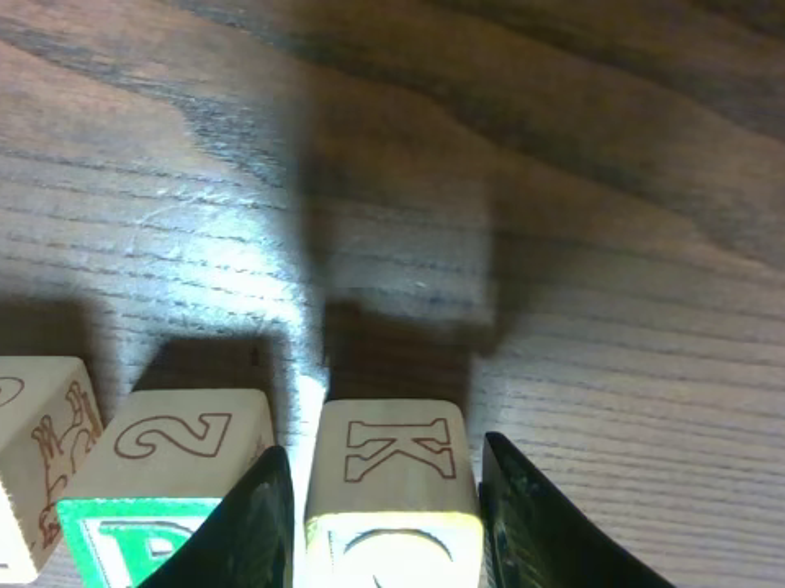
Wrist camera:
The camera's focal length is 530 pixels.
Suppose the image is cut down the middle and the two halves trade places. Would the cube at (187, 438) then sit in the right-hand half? yes
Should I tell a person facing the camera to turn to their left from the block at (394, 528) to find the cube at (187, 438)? no
